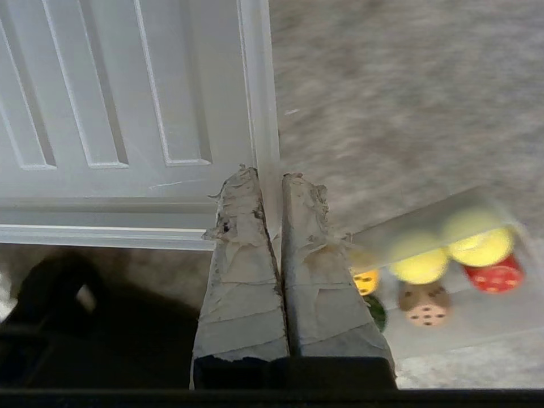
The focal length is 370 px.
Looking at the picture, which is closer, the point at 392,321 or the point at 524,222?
the point at 524,222

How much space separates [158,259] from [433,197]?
412mm

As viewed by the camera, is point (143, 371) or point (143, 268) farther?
point (143, 268)

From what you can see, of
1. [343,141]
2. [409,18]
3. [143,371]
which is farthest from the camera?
[143,371]

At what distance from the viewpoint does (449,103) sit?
39.0 cm

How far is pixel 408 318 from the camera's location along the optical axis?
1.678 feet

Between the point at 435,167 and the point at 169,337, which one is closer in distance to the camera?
the point at 435,167

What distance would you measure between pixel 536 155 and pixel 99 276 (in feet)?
2.162

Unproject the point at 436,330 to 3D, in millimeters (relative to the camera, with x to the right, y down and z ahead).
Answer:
(222, 173, 515)

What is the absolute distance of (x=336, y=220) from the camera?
1.611 ft

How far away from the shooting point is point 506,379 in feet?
2.115

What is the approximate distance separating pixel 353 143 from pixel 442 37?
0.428 ft

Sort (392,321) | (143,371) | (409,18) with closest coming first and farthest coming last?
(409,18)
(143,371)
(392,321)

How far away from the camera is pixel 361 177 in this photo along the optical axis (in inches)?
17.77

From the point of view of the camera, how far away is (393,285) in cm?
54.4

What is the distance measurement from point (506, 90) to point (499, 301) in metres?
0.275

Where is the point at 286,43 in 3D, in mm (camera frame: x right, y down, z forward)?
(14, -162, 373)

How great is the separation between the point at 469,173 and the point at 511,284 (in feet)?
0.467

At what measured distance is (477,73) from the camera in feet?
1.214

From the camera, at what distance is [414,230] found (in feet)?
1.451

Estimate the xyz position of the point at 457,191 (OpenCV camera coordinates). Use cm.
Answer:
(21.5, -1.5, 44.6)

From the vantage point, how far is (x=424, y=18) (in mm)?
348

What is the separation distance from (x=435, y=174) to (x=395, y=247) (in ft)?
0.313
